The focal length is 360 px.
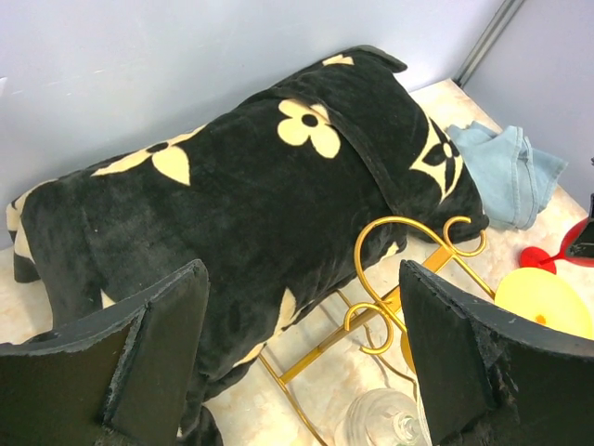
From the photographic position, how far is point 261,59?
552 mm

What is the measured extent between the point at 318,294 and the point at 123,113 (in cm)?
36.4

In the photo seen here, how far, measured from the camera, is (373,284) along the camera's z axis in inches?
24.37

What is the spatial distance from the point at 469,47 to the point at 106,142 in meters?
0.84

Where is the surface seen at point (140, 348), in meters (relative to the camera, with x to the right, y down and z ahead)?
(-0.039, 0.031, 0.088)

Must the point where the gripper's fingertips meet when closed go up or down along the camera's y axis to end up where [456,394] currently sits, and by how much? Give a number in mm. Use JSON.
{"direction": "down", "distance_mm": 25}

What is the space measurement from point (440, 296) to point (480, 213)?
23.63 inches

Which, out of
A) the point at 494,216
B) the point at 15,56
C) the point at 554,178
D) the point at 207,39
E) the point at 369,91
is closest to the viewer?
the point at 15,56

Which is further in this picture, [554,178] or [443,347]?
[554,178]

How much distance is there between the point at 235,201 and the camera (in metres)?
0.41

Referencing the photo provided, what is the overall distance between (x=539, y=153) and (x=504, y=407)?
0.88 meters

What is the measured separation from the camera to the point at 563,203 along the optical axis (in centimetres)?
79.7

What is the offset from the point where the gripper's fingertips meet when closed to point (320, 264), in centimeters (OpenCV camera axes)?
(2.3, 3.2, 30.9)

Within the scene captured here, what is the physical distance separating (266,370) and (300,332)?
2.95 inches

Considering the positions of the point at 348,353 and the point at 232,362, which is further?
the point at 348,353

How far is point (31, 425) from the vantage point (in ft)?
0.19

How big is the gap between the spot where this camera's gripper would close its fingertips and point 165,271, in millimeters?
269

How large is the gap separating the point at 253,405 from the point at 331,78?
48.8cm

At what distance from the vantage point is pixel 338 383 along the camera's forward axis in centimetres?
53.3

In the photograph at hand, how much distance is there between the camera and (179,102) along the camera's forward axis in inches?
20.97

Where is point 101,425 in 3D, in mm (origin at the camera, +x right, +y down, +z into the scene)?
(-41, 41, 73)

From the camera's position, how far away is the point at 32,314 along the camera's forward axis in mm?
497

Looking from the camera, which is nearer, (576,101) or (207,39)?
(207,39)

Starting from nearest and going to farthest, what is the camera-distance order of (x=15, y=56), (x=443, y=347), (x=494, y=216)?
(x=443, y=347)
(x=15, y=56)
(x=494, y=216)

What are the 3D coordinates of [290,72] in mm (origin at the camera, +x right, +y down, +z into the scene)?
(-18, -255, 613)

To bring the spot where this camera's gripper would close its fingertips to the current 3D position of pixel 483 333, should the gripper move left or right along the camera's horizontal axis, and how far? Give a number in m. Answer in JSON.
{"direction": "right", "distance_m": 0.039}

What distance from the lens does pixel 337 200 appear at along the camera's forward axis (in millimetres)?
464
